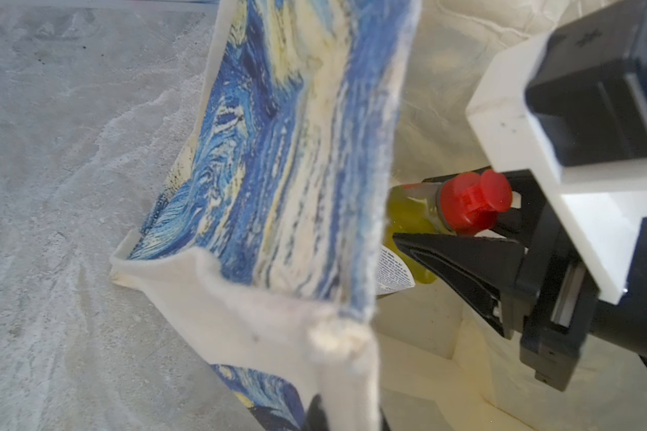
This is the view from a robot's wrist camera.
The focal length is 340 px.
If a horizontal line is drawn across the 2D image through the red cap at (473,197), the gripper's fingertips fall below it.
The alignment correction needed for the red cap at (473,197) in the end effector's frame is 6.5 cm to the right and 1.5 cm up.
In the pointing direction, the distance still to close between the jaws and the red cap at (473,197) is 9.7 cm.
